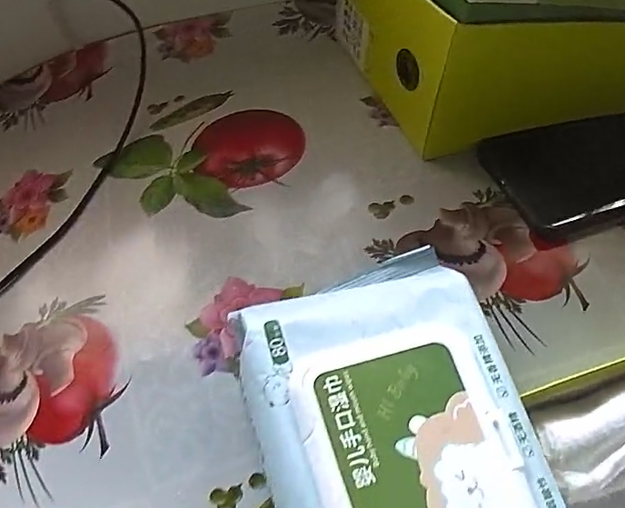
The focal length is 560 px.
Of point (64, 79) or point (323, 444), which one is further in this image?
point (64, 79)

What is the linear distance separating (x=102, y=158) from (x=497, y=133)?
24.4cm

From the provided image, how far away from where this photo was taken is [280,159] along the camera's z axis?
0.33 meters

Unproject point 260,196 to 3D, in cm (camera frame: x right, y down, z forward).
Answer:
(-3.0, -3.2, 31.1)

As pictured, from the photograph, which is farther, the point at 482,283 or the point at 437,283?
the point at 482,283

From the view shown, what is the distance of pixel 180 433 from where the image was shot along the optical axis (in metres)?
0.24

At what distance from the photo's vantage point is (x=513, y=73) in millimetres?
284

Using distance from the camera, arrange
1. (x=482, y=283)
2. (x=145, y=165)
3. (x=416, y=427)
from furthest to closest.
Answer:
(x=145, y=165) > (x=482, y=283) > (x=416, y=427)

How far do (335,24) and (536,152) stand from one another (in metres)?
0.19

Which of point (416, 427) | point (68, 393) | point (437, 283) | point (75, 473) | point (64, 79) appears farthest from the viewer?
point (64, 79)

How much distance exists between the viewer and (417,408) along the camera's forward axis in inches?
6.76

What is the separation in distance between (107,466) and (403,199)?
0.669 feet

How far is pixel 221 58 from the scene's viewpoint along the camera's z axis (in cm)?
39.1

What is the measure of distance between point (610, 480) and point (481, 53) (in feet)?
0.70

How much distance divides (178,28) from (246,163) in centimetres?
16.0

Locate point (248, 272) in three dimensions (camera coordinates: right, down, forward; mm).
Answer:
(-32, 8, 283)

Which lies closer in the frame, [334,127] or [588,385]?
[588,385]

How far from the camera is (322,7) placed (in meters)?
0.42

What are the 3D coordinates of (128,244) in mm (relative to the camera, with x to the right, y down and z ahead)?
(-101, -9, 297)

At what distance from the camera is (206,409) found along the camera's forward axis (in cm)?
24.2

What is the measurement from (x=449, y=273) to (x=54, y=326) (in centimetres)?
20.0

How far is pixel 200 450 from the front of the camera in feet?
0.76

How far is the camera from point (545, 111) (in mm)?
321
